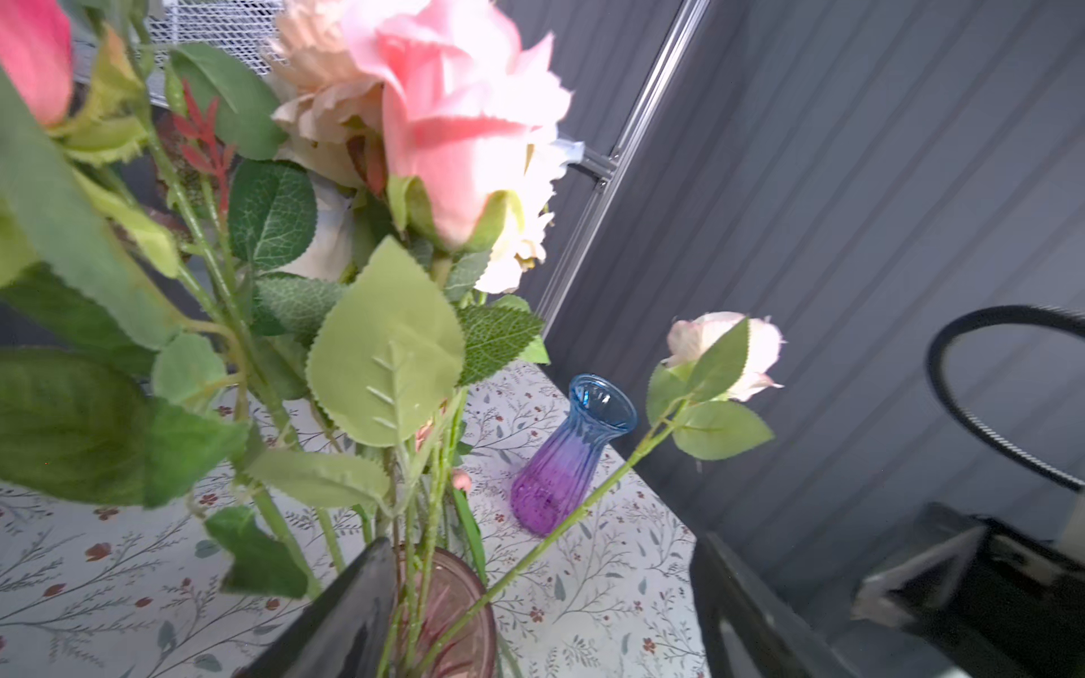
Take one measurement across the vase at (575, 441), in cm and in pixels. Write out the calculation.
Real span ≈ 23.4 cm
Edges: (519, 522), (615, 386)
Span in pixels = √((615 − 519)² + (522 − 386)²) = 166 px
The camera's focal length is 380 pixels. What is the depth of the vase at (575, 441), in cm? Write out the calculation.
Distance = focal length × real span / span in pixels = 380 × 23.4 / 166 = 53.6 cm
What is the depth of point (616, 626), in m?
0.506
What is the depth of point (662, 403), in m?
0.266
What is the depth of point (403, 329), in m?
0.110
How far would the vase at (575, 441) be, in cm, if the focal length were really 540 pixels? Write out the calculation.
Distance = focal length × real span / span in pixels = 540 × 23.4 / 166 = 76.1 cm
